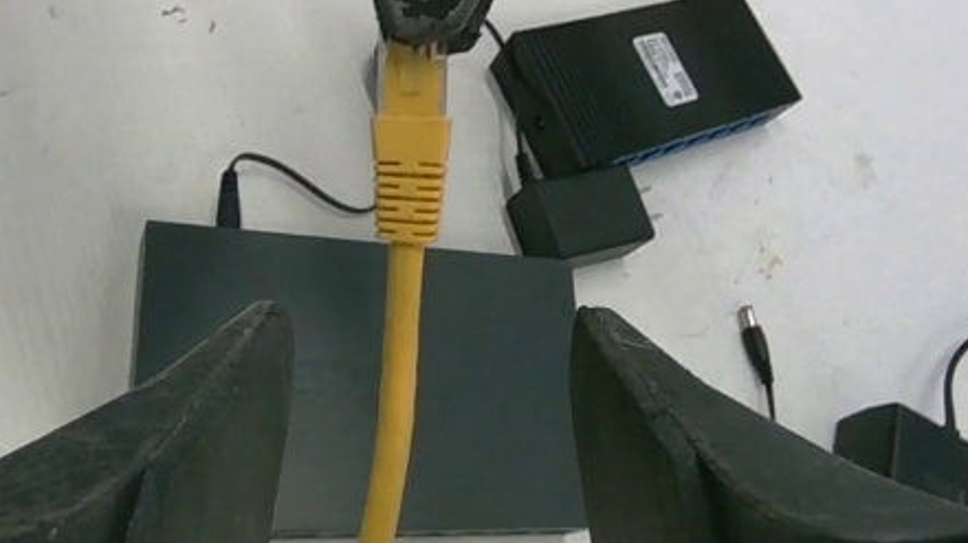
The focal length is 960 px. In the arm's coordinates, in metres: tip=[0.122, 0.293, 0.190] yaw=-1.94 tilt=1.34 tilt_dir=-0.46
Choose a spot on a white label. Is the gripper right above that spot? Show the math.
White label: at (665, 69)
Where the gripper would land: (381, 368)
Gap right in the image ≈ 0.174 m
Gap up in the image ≈ 0.197 m
Image right, in the arm's axes = (cos(yaw), sin(yaw)) = (cos(-1.94), sin(-1.94)) = (-0.361, -0.933)
Image up, in the arm's axes = (-sin(yaw), cos(yaw)) = (0.933, -0.361)
Move = gap right × image right + gap up × image up = 0.174 × (-0.361, -0.933) + 0.197 × (0.933, -0.361) = (0.121, -0.233) m
Target = tip + move = (0.122, 0.293) + (0.121, -0.233) = (0.243, 0.060) m
Length of the move = √(0.121² + (-0.233)²) = 0.263 m
Lined up (within 0.02 m)? 0.263 ≥ 0.02, so no
